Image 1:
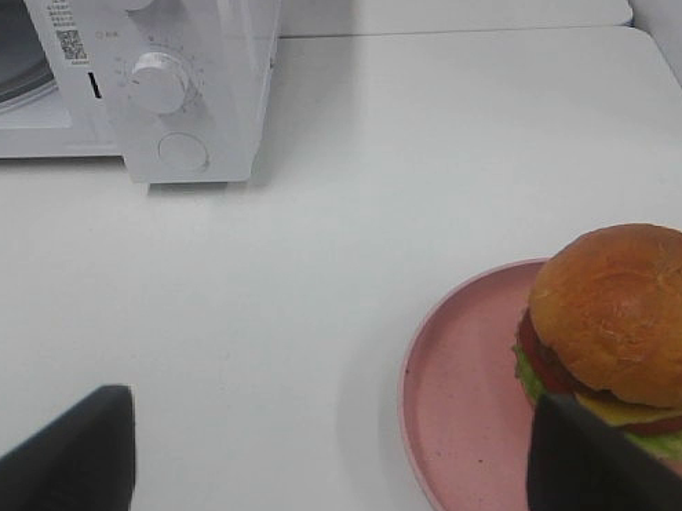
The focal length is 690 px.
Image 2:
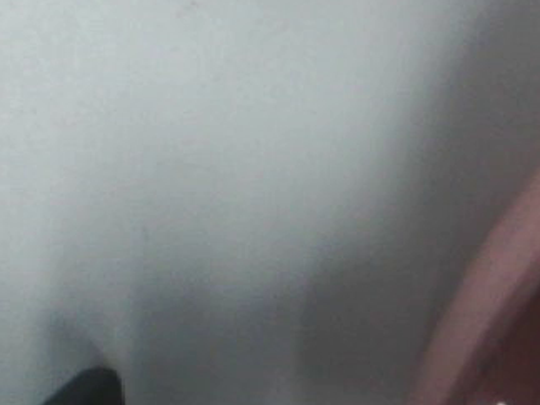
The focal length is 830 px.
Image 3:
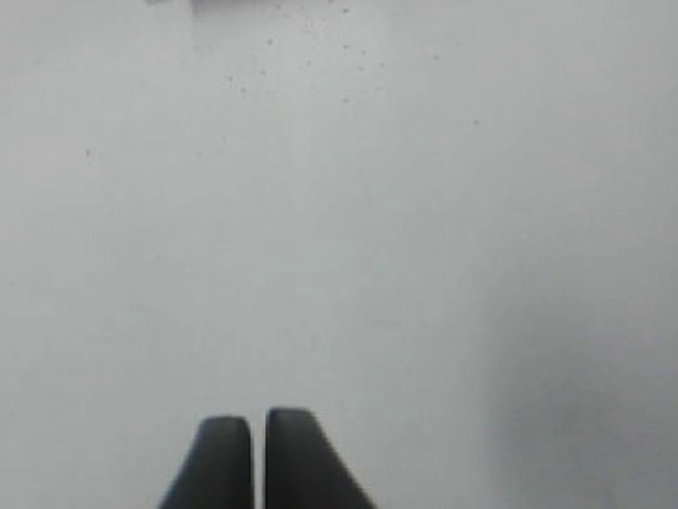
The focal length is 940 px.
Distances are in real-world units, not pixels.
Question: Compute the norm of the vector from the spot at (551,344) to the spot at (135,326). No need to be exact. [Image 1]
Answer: The spot at (551,344) and the spot at (135,326) sit about 26 centimeters from each other.

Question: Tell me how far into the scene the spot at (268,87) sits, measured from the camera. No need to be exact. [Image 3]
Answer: Measured from the camera, the spot at (268,87) is 24 centimeters away.

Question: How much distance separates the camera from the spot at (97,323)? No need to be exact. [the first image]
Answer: The z-distance from the camera to the spot at (97,323) is 45 centimeters.

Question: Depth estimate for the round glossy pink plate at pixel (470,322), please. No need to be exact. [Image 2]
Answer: The round glossy pink plate at pixel (470,322) appears at a camera distance of 11 centimeters.

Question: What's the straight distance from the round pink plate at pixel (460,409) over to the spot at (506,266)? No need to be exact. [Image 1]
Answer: Taking depth into account, the round pink plate at pixel (460,409) and the spot at (506,266) are 10 centimeters apart.

